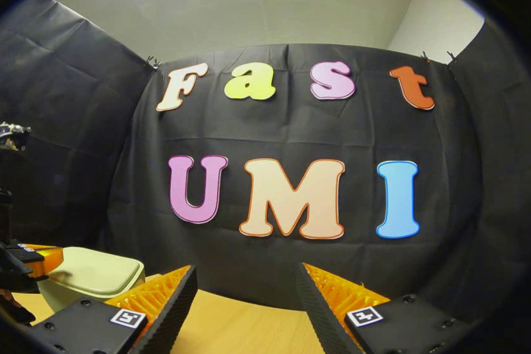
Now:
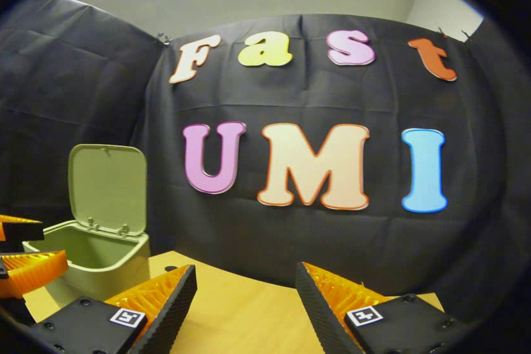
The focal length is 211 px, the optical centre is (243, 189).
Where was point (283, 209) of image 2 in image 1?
[263, 239]
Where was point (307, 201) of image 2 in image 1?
[286, 232]
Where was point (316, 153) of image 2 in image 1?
[294, 188]
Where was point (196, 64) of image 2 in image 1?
[182, 93]
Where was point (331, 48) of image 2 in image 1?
[314, 82]
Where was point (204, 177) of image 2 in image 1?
[188, 207]
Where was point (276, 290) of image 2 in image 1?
[261, 309]
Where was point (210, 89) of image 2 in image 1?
[196, 120]
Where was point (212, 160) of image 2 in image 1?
[196, 191]
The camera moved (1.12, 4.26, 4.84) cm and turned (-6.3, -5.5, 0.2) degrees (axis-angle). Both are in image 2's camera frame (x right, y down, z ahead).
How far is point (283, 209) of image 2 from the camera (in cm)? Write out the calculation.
Same point in image 1: (263, 239)
Lens distortion: too large to triangulate
Estimated depth: about 64.0 cm
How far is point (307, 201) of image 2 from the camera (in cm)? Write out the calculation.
Same point in image 1: (286, 232)
Lens distortion: too large to triangulate
Estimated depth: about 60.2 cm
